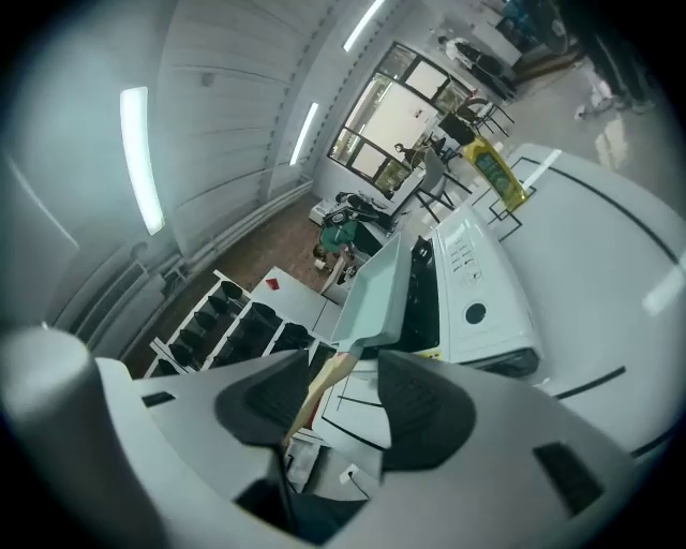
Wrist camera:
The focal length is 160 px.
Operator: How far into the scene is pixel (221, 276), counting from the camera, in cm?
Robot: 151.3cm.
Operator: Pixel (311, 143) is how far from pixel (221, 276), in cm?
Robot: 365.7cm.
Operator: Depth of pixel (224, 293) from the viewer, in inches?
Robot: 63.6in.
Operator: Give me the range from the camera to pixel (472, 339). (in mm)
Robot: 117mm.
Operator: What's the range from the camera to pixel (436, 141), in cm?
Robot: 205.6cm.
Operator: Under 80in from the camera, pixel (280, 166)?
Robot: No.
